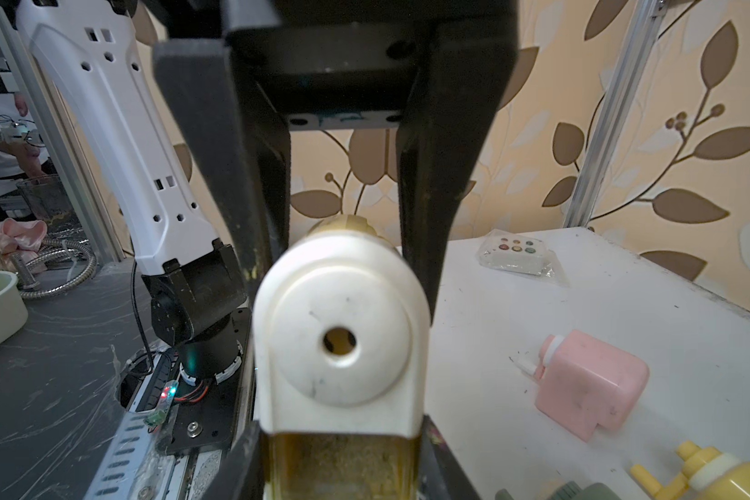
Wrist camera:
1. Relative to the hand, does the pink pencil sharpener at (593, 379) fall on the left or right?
right
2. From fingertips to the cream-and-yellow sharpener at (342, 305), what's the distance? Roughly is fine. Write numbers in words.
five centimetres
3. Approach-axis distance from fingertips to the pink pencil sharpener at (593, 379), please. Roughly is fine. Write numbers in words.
fourteen centimetres
